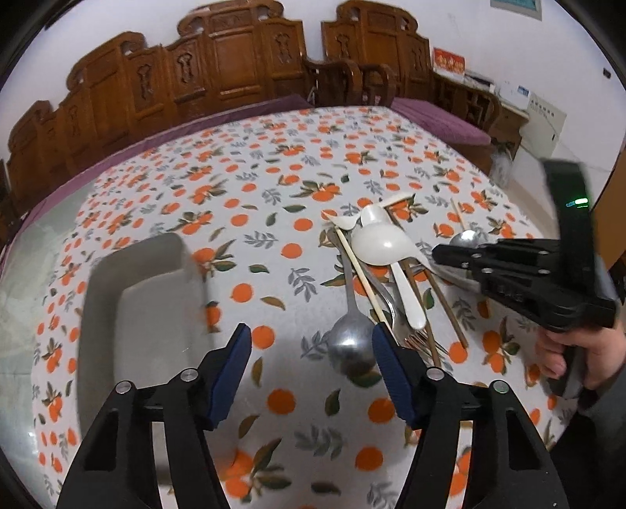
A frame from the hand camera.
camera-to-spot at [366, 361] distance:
177mm
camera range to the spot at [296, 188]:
314mm
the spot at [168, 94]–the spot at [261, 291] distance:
1209mm
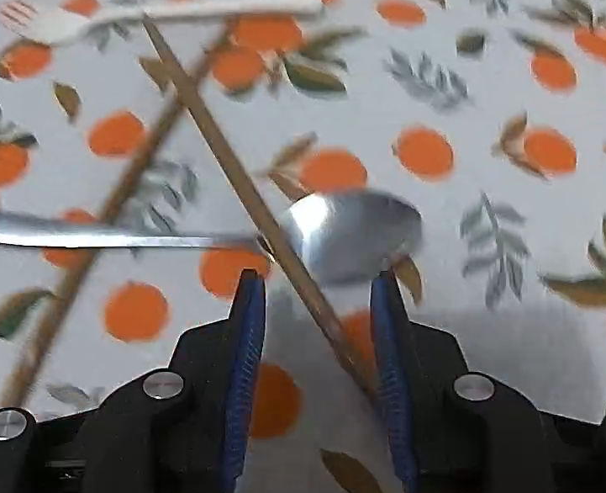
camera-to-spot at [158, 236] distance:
157mm
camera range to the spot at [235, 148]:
172mm
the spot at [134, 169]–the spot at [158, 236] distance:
28mm
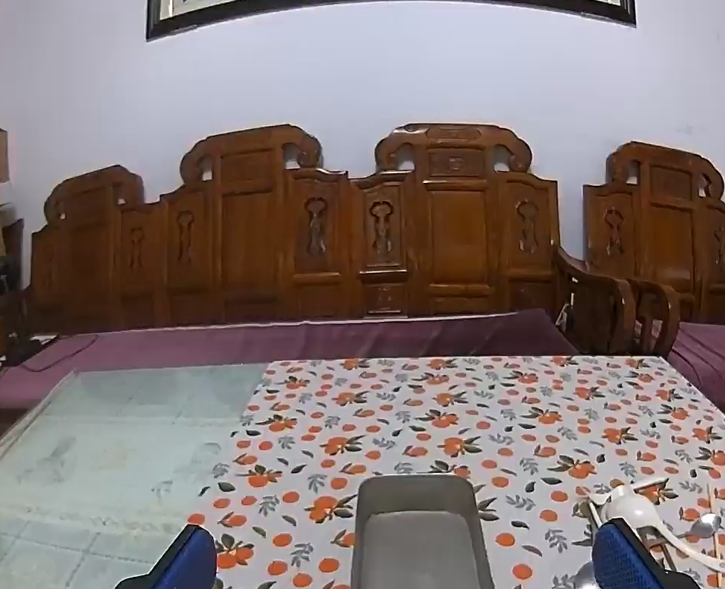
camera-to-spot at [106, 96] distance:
1592mm
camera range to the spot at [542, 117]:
1477mm
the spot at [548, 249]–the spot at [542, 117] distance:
479mm
